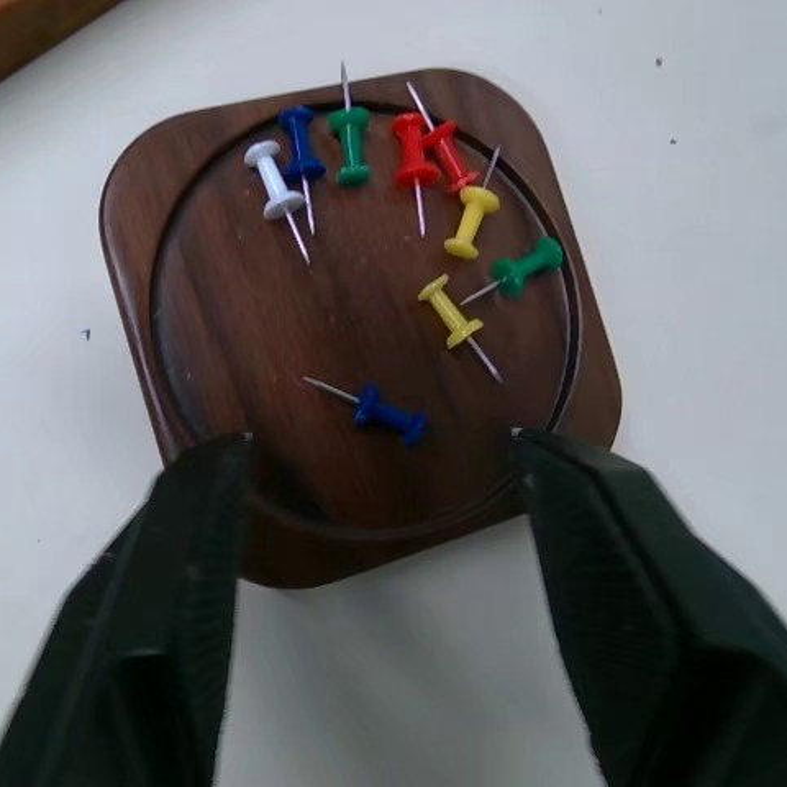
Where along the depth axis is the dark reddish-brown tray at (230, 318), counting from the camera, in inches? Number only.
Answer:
4.8
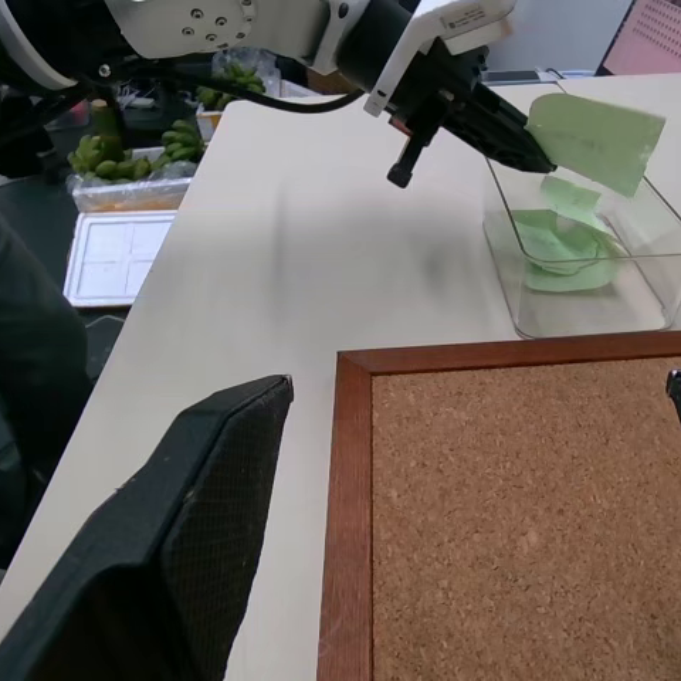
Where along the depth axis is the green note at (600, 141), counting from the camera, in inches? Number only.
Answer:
12.5
